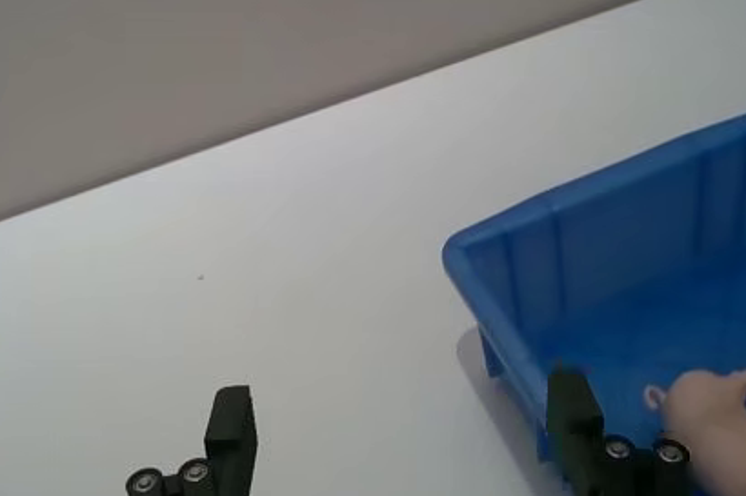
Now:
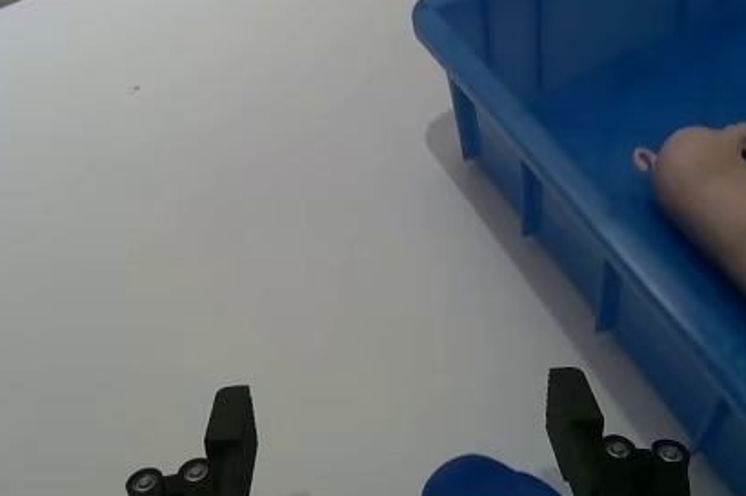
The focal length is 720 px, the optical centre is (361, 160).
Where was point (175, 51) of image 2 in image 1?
[234, 244]
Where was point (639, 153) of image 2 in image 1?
[649, 391]
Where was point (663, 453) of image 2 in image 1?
on the gripper
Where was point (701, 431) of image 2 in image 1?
out of view
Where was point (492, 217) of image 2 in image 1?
[512, 438]
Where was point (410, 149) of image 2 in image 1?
[440, 362]
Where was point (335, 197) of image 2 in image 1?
[368, 404]
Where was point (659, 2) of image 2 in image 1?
[674, 239]
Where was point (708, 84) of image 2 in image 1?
[722, 319]
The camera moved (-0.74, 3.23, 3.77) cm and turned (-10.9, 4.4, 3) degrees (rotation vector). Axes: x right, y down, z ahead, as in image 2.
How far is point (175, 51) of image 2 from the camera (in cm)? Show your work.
In image 1: (234, 244)
Lens distortion: small
Corrected for the turn = (234, 244) rotated by (10.9, -4.4, -3) degrees = (178, 115)
Shift in y = 115 - 51 = 64 px
Pixels from centre = 115 - 160 = -45 px
Depth = (focal length · move down - pixels from centre · move ahead) / shift = (720 · 3.23 - (-45) · 3.77) / 64 = (2325.6 - (-169.65)) / 64 = 2495.25 / 64 = 39.0 cm
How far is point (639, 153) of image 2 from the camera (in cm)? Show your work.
In image 1: (649, 391)
Lens distortion: small
Corrected for the turn = (649, 391) rotated by (10.9, -4.4, -3) degrees = (584, 230)
Shift in y = 230 - 153 = 77 px
Pixels from centre = 230 - 160 = 70 px
Depth = (focal length · move down - pixels from centre · move ahead) / shift = (720 · 3.23 - 70 · 3.77) / 77 = (2325.6 - 263.9) / 77 = 2061.7 / 77 = 26.8 cm
